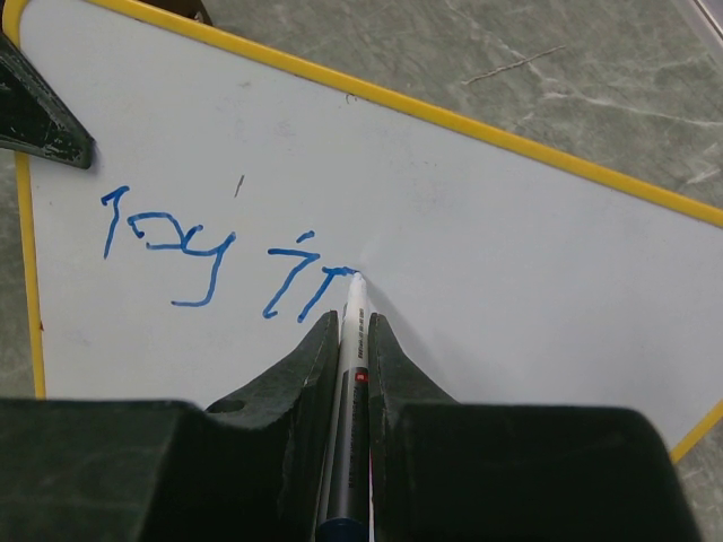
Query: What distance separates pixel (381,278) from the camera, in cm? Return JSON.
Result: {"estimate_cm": 20.4}
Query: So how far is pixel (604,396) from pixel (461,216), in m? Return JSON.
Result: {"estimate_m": 0.116}
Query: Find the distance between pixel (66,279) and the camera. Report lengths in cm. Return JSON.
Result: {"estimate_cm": 23.1}
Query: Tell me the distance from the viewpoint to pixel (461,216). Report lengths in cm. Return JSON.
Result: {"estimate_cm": 18.4}
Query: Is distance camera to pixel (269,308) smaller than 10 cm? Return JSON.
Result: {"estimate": false}
